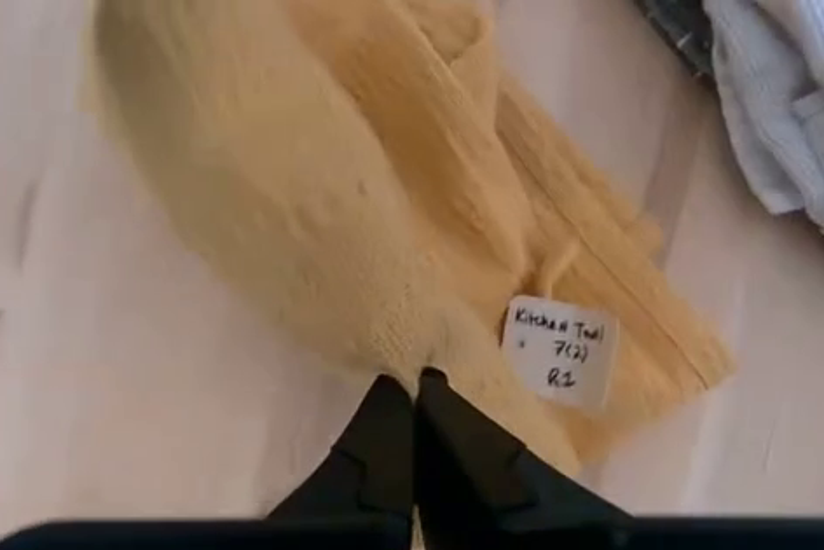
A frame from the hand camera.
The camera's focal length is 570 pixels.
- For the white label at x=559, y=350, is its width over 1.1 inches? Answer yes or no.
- Yes.
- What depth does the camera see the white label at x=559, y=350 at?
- 0.220 meters.
